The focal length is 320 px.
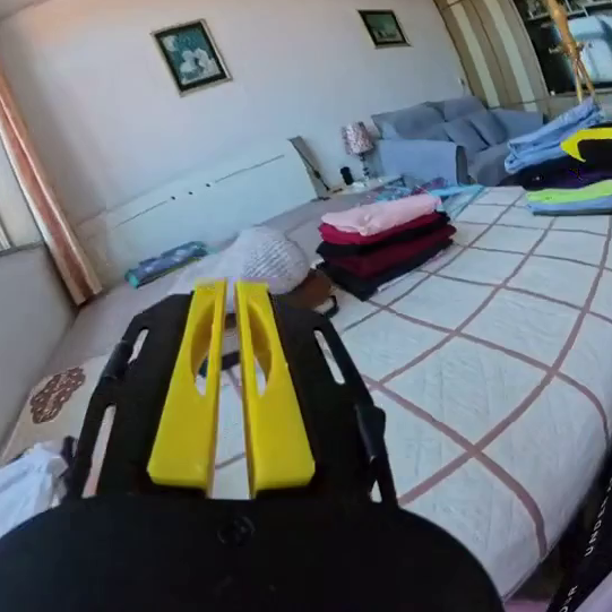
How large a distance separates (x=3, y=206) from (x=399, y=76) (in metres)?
3.959

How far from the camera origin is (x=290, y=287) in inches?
28.26

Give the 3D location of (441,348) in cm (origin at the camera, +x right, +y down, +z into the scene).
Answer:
(24.8, 7.7, 56.1)

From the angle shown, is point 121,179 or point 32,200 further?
point 121,179

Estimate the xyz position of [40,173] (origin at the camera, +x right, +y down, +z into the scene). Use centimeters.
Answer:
(-165.0, -86.1, 141.9)

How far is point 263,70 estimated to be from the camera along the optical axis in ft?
7.571

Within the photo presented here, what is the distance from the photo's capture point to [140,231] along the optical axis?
84.21 inches

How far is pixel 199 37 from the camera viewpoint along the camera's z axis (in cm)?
198.5

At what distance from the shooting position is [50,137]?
5.350 ft

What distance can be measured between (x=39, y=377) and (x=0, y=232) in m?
1.252

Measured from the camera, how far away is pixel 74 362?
1.019 m

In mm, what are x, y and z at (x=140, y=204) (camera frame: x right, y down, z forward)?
(-1228, -784, 2100)

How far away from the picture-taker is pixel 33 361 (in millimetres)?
999

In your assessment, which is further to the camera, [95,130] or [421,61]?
[421,61]

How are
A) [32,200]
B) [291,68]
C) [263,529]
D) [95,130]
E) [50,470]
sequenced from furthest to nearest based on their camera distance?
[291,68]
[95,130]
[32,200]
[50,470]
[263,529]

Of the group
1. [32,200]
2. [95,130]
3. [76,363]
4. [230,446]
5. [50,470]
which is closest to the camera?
[50,470]

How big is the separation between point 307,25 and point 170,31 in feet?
4.381

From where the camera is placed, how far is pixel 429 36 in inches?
121.08

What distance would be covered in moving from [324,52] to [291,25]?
0.410 meters

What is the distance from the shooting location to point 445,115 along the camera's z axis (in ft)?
9.992

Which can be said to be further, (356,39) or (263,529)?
(356,39)

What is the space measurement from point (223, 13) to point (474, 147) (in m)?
2.742
